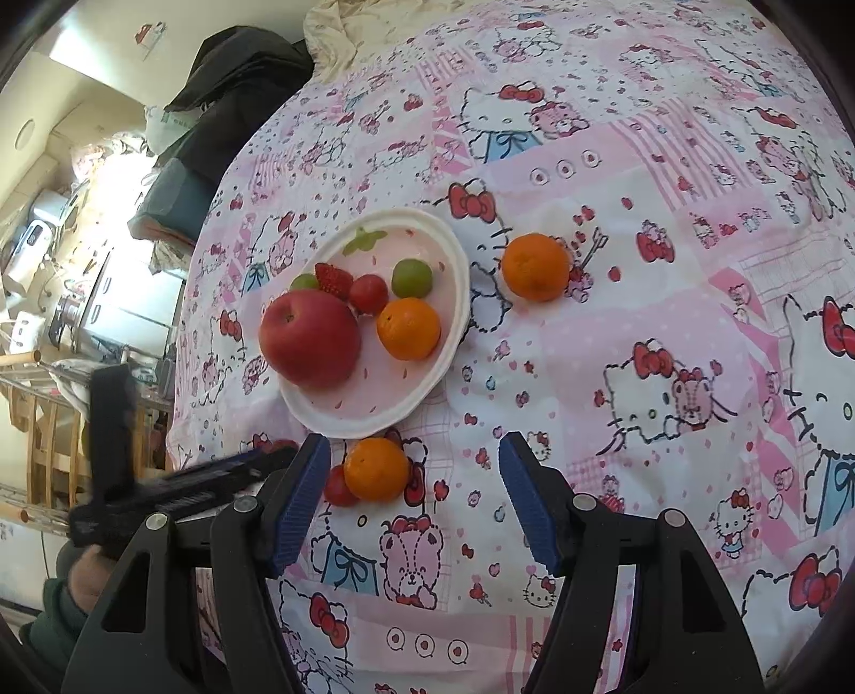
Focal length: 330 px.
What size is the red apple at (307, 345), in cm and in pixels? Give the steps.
Actual size ~ 7.7 cm
Edge pixels: (294, 384), (326, 292)
Size in the image = sqrt((326 - 294)**2 + (384 - 292)**2) = 97 px
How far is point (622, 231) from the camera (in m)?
0.170
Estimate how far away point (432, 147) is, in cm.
27.5
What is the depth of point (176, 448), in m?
0.378
